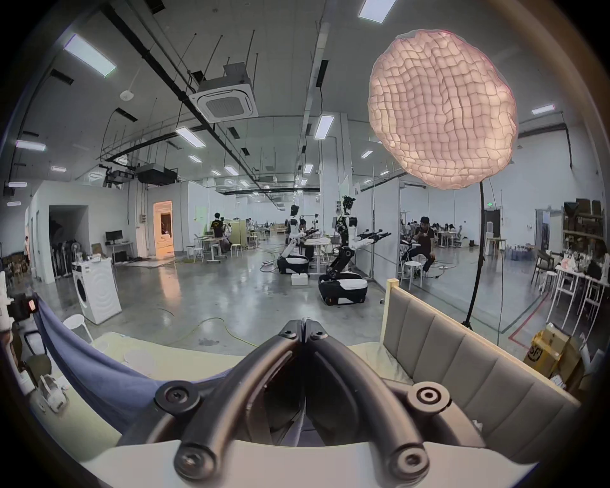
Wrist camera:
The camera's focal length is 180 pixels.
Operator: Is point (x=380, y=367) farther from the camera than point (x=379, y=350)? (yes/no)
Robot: no
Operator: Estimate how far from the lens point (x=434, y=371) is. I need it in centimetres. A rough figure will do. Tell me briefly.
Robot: Roughly 45 cm.
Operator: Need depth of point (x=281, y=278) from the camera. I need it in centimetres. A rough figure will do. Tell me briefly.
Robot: About 365 cm.
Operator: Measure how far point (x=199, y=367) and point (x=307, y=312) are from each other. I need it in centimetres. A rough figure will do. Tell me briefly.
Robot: Approximately 183 cm.
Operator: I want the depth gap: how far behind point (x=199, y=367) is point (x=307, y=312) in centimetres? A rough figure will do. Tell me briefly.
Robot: About 171 cm.
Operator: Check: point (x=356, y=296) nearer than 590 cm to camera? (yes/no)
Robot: yes
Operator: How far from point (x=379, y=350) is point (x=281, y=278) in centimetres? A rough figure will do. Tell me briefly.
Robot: Close to 296 cm.
